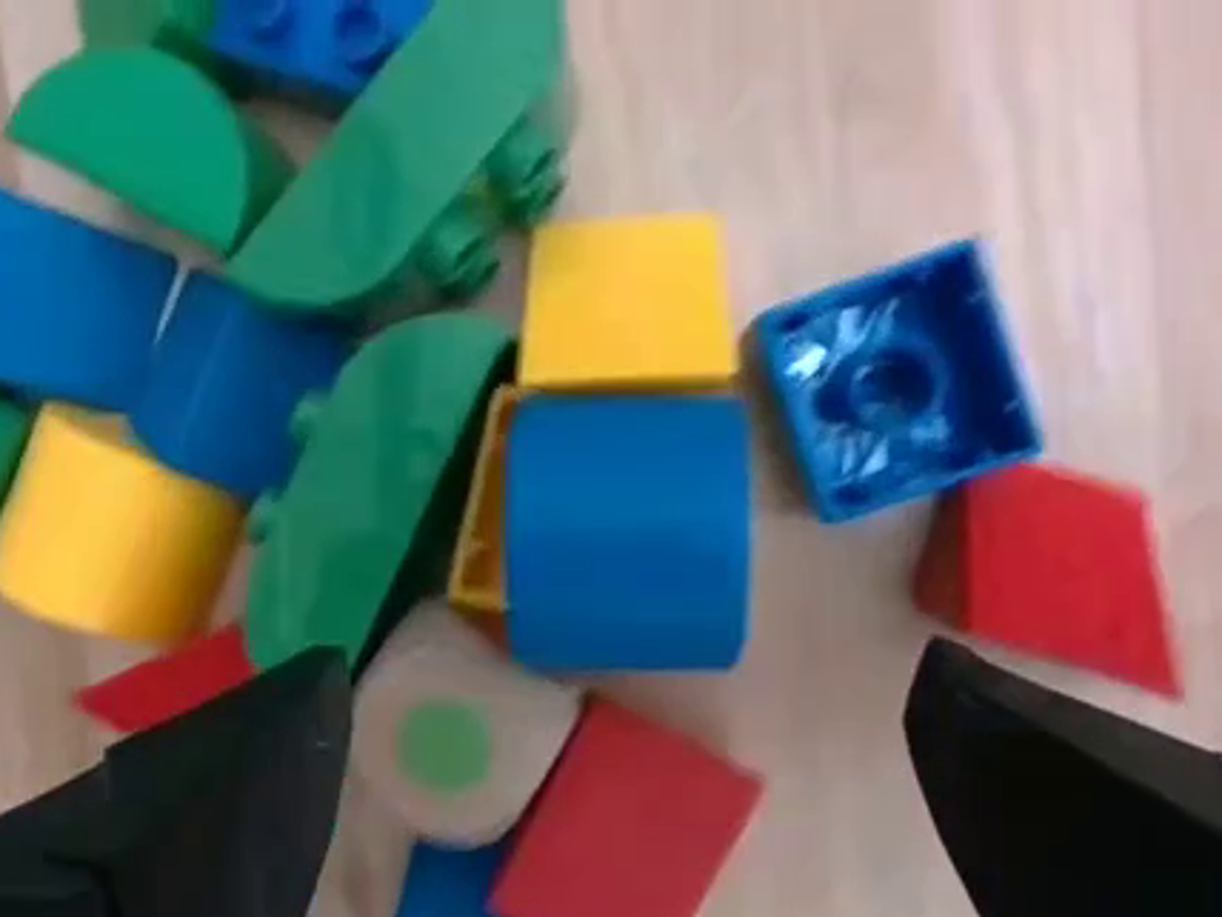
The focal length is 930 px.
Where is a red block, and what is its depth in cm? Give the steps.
Pixel: (629, 838)
Opposite edges: (538, 796), (707, 891)
Apparent span = sqrt((707 - 538)**2 + (891 - 796)**2) = 194 px
Physical span ~ 3.0 cm
Depth = focal length * physical span / apparent span = 930 * 3.0 / 194 = 14.4 cm
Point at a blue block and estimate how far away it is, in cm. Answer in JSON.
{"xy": [623, 535], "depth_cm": 11.6}
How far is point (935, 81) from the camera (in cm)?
15.0
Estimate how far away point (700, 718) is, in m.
0.161
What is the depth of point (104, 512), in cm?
14.1
